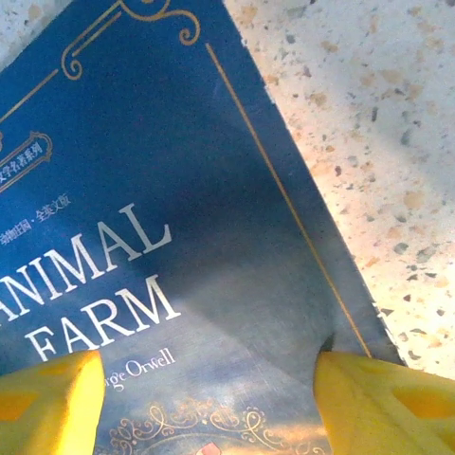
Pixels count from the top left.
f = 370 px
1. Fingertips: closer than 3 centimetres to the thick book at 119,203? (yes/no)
no
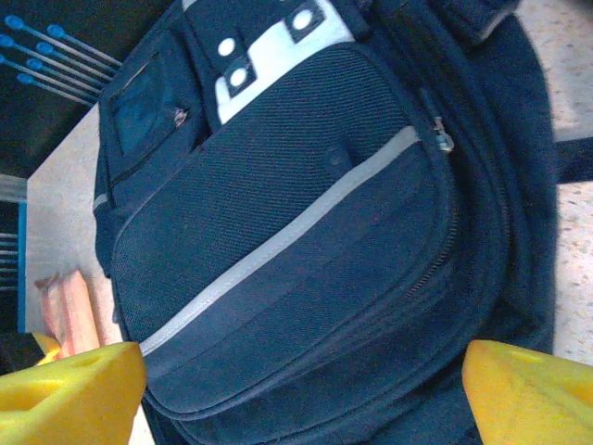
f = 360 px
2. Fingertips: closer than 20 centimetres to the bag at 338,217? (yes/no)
yes
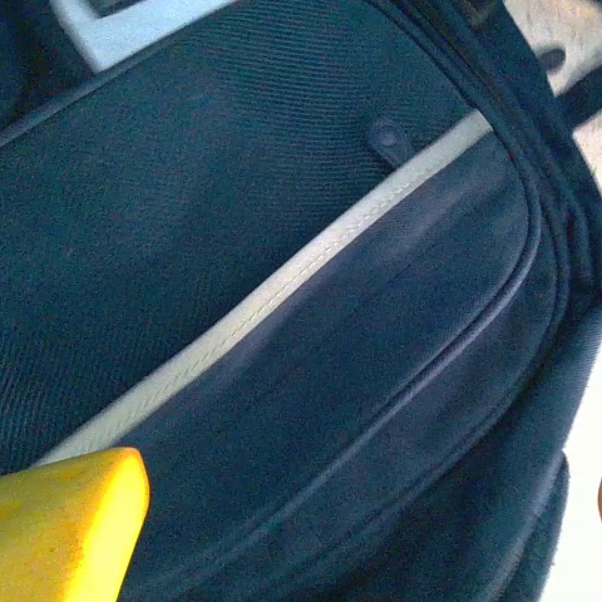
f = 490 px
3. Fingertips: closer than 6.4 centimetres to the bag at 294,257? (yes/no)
no
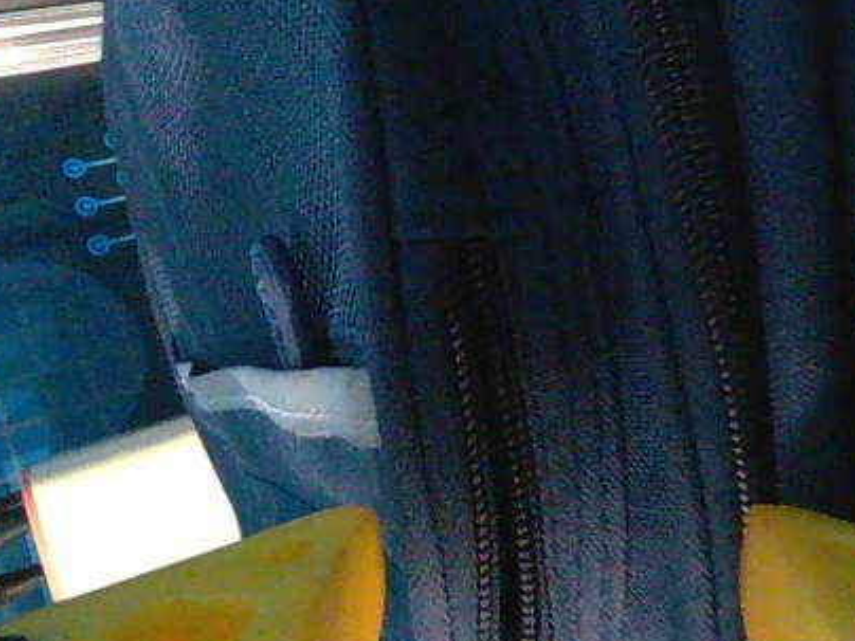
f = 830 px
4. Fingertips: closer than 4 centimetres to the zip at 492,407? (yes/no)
yes
